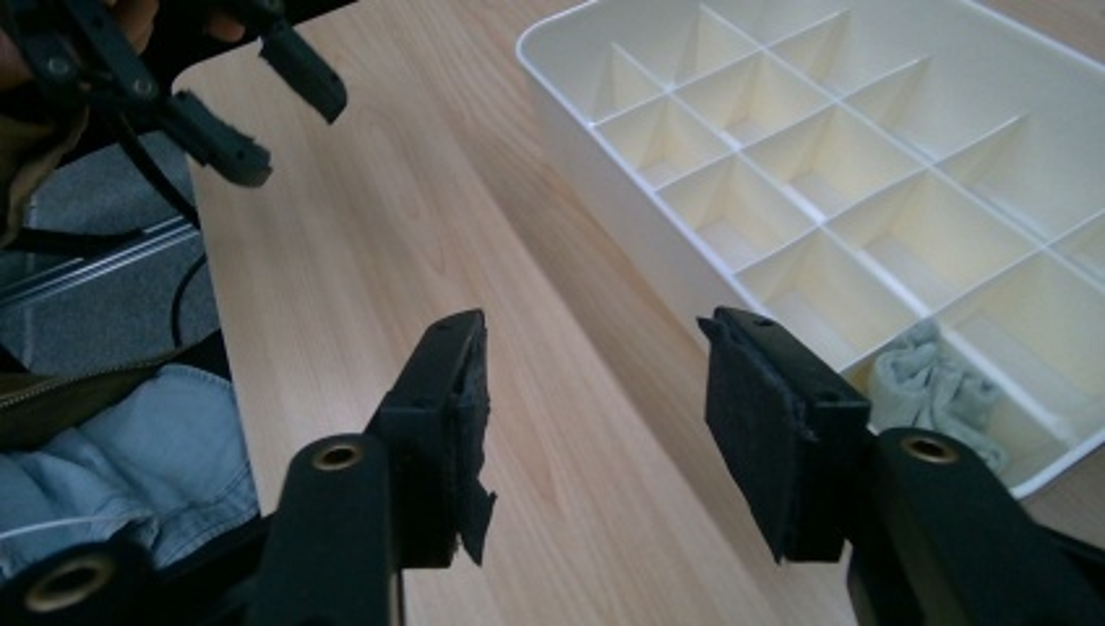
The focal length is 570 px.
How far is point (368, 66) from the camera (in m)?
0.43
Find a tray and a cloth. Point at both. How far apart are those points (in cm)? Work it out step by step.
Tray: pixel (830, 155), depth ≈ 30.6 cm
Cloth: pixel (934, 397), depth ≈ 20.1 cm
Gap in the image plane ≈ 11.7 cm
Depth gap = 30.6 - 20.1 = 10.5 cm
Straight-line distance = √(gap in the image plane² + depth gap²) = √(11.7² + 10.5²) = 15.7 cm
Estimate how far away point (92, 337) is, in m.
1.12
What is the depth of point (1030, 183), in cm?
27.8
